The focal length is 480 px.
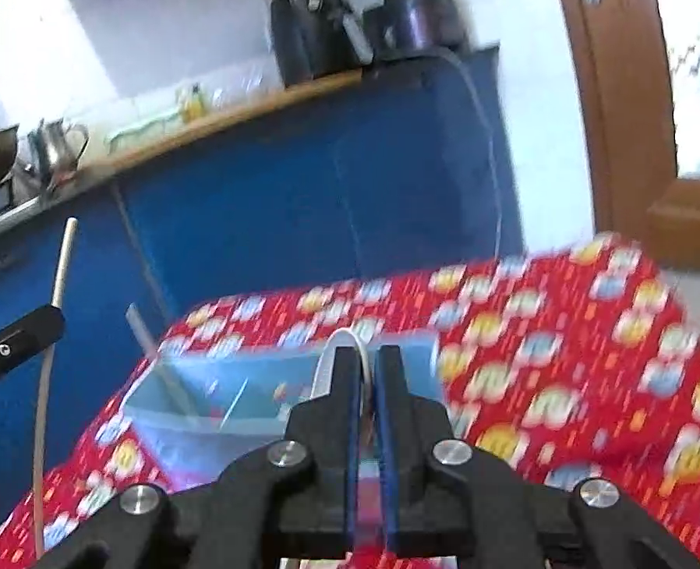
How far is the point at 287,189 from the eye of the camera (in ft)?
3.18

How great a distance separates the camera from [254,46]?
53.68 inches

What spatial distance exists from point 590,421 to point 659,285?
0.625 ft

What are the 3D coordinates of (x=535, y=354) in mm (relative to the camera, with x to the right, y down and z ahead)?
(151, 59, 369)

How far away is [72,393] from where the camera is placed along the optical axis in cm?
72.8

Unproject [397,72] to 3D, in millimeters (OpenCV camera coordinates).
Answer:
(121, -537, 1127)

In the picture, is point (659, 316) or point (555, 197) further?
point (555, 197)

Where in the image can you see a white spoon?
(323, 373)

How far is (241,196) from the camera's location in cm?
89.6

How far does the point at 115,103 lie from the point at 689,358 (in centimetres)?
133.7

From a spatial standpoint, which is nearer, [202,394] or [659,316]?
[202,394]

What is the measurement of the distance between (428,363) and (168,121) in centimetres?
113.5

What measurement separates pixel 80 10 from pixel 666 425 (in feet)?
4.76

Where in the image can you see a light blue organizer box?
[205, 398]

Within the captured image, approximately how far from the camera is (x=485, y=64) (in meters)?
1.38

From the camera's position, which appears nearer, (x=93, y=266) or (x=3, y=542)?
(x=3, y=542)

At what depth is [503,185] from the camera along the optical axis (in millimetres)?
1545

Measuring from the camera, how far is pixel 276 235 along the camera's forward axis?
3.186ft

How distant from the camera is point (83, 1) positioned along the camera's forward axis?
38.78 inches

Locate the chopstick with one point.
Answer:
[58, 273]
